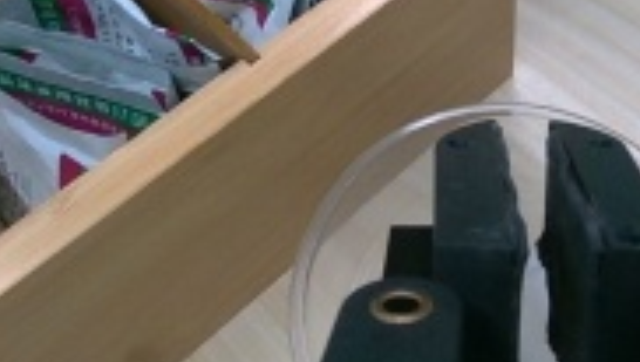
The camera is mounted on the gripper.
Operator: distance camera the spot at pixel 378,72
(a) 333 mm
(b) 200 mm
(c) 556 mm
Robot: (b) 200 mm
Operator: distance camera the spot at pixel 585,138
(a) 49 mm
(b) 100 mm
(c) 24 mm
(d) 12 mm
Robot: (b) 100 mm
Operator: distance camera the spot at pixel 335,145
(a) 455 mm
(b) 209 mm
Robot: (b) 209 mm
Operator: distance camera the spot at pixel 114,212
(a) 95 mm
(b) 529 mm
(c) 299 mm
(d) 169 mm
Robot: (d) 169 mm
